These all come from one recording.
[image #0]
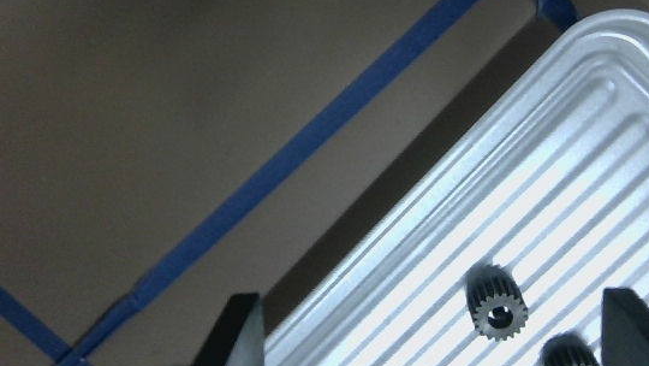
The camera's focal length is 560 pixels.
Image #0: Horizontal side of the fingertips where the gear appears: right
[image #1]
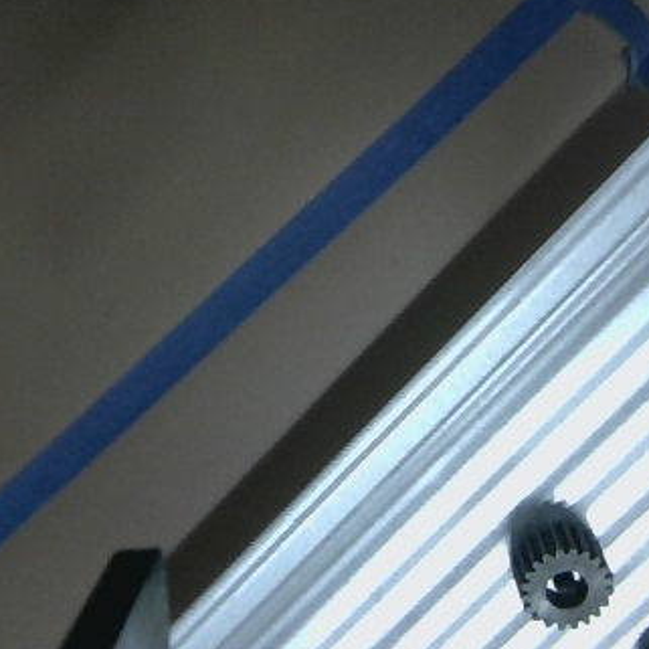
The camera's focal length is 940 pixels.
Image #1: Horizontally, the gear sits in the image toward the right.
